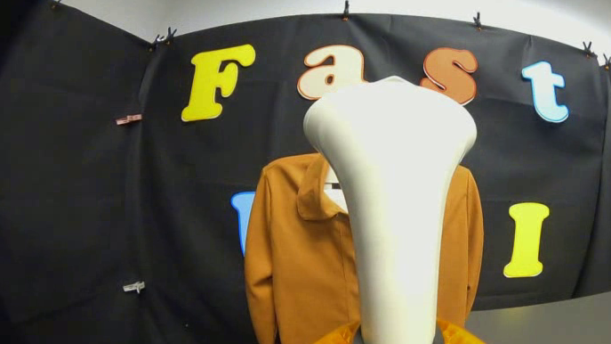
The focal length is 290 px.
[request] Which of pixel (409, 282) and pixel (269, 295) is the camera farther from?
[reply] Pixel (269, 295)
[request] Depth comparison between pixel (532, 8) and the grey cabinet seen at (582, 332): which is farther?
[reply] Pixel (532, 8)
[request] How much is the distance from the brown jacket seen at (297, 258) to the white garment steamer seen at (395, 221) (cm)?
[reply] Around 41.3 centimetres
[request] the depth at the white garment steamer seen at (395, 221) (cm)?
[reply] Around 10.2 centimetres
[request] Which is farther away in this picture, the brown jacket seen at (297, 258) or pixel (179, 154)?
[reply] Pixel (179, 154)
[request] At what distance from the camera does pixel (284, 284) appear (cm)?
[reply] Around 48.3 centimetres
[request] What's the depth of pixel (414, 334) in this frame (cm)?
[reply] Around 9.1 centimetres
